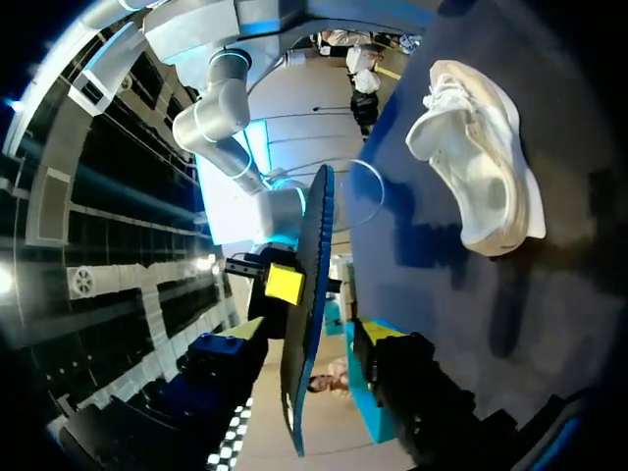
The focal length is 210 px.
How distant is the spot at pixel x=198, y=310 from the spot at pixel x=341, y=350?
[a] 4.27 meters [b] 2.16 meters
[a] 4.27 meters
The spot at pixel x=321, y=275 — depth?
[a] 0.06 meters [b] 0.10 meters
[b] 0.10 meters
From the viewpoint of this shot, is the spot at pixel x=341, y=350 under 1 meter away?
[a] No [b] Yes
[a] No
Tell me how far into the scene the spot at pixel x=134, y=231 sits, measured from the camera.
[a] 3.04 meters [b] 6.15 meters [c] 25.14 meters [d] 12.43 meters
[a] 3.04 meters
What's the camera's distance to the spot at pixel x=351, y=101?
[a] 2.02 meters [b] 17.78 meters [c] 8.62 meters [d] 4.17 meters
[a] 2.02 meters
